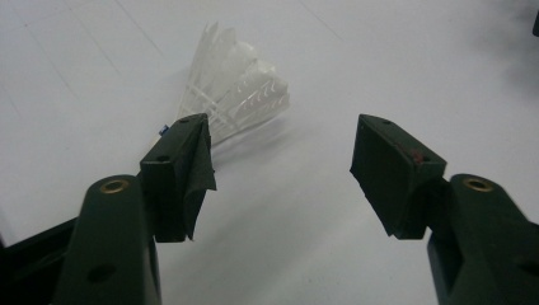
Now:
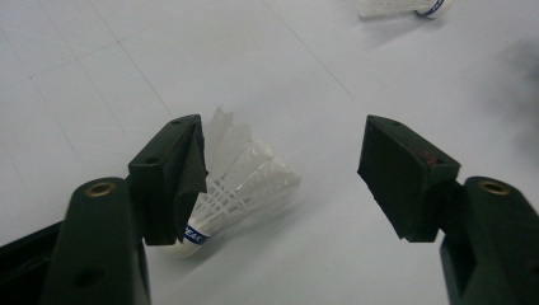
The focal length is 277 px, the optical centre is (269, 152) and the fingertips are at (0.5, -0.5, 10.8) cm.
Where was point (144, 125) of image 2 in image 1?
[137, 65]
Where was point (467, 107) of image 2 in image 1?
[455, 46]
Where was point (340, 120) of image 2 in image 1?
[328, 59]
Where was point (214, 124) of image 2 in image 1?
[201, 41]
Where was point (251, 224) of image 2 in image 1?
[242, 150]
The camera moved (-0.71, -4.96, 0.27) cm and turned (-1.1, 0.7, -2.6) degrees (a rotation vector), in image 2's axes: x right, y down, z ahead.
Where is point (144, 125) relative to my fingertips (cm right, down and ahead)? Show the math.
In image 1: (137, 65)
Lens distortion: small
With the camera's turn undone = (137, 65) rotated by (1.1, -0.7, 2.6) degrees = (136, 53)
Parallax in y = 53 - 125 = -72 px
Pixels from centre = 53 - 152 = -99 px
Depth = (focal length * move down - pixels from centre * move ahead) / parallax = (277 * (-4.96) - (-99) * 0.27) / (-72) = (-1373.92 - (-26.73)) / (-72) = -1347.19 / (-72) = 18.7 cm
Right of the camera = (x - centre x) * depth / focal length = (144 - 269) * 18.7 / 277 = -8.4 cm
Down from the camera = (y - centre y) * depth / focal length = (125 - 152) * 18.7 / 277 = -1.8 cm
From the fingertips = (right, down, depth) - fingertips = (-8.4, -1.8, 18.7) - (0.5, -0.5, 10.8) = (-8.9, -1.3, 7.9) cm
Would the fingertips close on that exact spot? no
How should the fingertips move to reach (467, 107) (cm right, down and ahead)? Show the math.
In image 1: (455, 46)
Lens distortion: small
With the camera's turn undone = (455, 46) rotated by (1.1, -0.7, 2.6) degrees = (456, 49)
Parallax in y = 49 - 107 = -58 px
Pixels from centre = 49 - 152 = -103 px
Depth = (focal length * move down - pixels from centre * move ahead) / parallax = (277 * (-4.96) - (-103) * 0.27) / (-58) = (-1373.92 - (-27.81)) / (-58) = -1346.11 / (-58) = 23.2 cm
Right of the camera ~ 16.8 cm
Down from the camera ~ -3.8 cm
From the fingertips = (right, down, depth) - fingertips = (16.8, -3.8, 23.2) - (0.5, -0.5, 10.8) = (16.3, -3.3, 12.4) cm
Would the fingertips close on that exact spot? no
